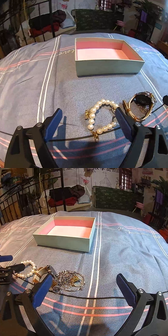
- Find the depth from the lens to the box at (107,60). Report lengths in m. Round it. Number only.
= 0.17
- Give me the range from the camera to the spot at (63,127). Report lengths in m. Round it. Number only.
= 0.12
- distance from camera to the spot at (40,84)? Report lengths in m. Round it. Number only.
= 0.20
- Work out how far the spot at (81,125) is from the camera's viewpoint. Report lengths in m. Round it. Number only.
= 0.12
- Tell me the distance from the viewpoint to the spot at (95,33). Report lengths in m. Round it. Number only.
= 0.44
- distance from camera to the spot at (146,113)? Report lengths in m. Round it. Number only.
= 0.13
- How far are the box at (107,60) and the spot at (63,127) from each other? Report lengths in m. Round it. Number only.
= 0.17
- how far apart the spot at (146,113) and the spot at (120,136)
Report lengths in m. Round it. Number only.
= 0.08
